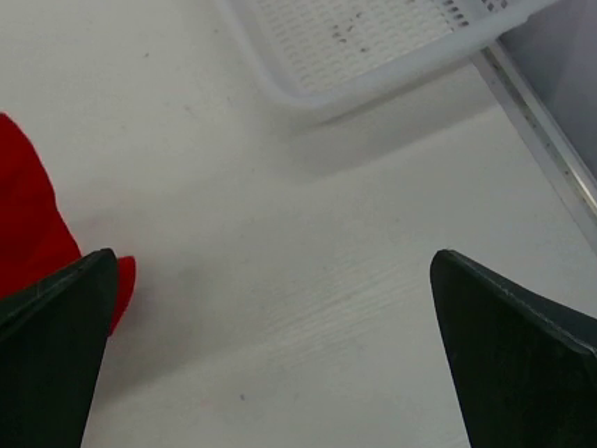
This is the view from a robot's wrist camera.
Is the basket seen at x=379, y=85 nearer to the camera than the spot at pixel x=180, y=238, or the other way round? The basket seen at x=379, y=85 is nearer the lens.
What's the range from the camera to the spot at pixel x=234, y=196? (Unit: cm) It's 49 centimeters away.
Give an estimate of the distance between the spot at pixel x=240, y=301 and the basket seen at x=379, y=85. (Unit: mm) I'd say 210 millimeters.
